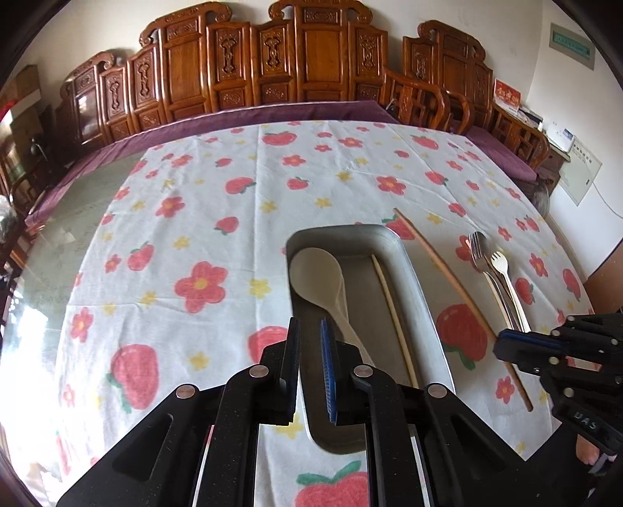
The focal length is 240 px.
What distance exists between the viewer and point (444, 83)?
93.6cm

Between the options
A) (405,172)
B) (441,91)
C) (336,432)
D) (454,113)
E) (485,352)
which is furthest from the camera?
(454,113)

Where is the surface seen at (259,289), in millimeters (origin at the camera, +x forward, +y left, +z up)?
(264, 58, -27)

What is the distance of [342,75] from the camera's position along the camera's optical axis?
925 millimetres

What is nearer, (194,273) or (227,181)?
(194,273)

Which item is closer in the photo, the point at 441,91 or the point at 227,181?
the point at 227,181

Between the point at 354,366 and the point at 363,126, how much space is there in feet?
2.08

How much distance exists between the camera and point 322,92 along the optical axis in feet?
3.23

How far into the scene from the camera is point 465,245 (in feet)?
1.03

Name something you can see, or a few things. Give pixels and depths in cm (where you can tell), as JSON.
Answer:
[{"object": "purple-cushioned bench", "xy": [273, 113], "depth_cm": 87.9}, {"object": "wall", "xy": [576, 117]}, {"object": "grey metal tray", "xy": [412, 281], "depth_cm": 21.8}, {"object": "brown chopstick", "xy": [448, 273], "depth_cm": 28.3}, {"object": "white plastic fork", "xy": [505, 273], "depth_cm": 26.0}]

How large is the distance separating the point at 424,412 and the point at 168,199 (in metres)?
0.45

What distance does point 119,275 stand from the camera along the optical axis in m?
0.27

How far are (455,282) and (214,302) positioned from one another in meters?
0.30

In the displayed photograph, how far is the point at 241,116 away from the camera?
0.88 meters

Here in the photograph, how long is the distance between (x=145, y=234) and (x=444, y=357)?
422mm

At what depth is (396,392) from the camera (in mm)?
68

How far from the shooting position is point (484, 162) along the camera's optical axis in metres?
0.51

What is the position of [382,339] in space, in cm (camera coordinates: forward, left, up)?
(23.1, -7.4, -7.6)
